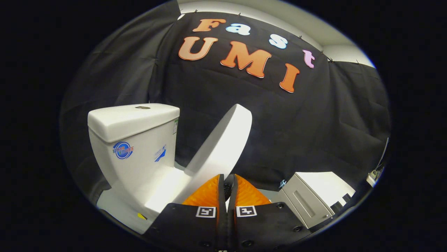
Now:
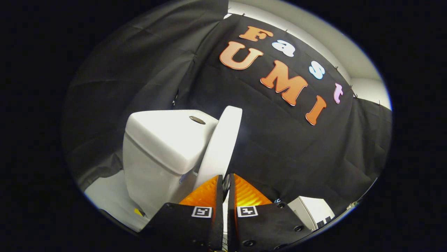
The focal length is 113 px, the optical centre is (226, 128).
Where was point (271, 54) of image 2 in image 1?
[226, 37]
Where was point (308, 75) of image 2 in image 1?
[270, 47]
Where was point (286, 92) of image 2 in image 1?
[251, 67]
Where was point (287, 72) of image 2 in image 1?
[246, 49]
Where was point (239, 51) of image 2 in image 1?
[195, 44]
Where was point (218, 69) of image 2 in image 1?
[180, 64]
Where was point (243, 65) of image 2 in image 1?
[201, 54]
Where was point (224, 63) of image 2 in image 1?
[183, 58]
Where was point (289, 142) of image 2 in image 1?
[271, 116]
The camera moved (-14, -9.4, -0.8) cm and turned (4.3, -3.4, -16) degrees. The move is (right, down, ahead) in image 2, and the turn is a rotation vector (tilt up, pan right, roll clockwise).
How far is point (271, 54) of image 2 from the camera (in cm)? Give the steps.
Same point in image 1: (226, 37)
Lens distortion: too large to triangulate
Depth by eye ≈ 87.8 cm
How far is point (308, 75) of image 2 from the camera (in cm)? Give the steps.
Same point in image 1: (270, 47)
Lens distortion: too large to triangulate
Depth by eye ≈ 83.8 cm
